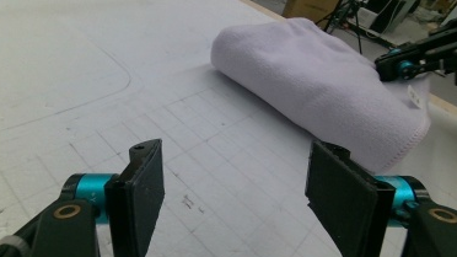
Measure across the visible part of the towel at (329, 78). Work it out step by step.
Actual span ≈ 16.9 cm
Edges: (247, 26), (421, 137)
Span in pixels = √((421 - 247)² + (137 - 26)²) = 206 px
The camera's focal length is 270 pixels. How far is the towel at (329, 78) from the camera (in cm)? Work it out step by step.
Depth = focal length · actual span / span in pixels = 270 · 16.9 / 206 = 22.2 cm
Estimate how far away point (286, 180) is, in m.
0.20
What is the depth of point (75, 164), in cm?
16.2
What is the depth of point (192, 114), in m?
0.22
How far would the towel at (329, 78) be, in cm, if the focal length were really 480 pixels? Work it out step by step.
Depth = focal length · actual span / span in pixels = 480 · 16.9 / 206 = 39.4 cm
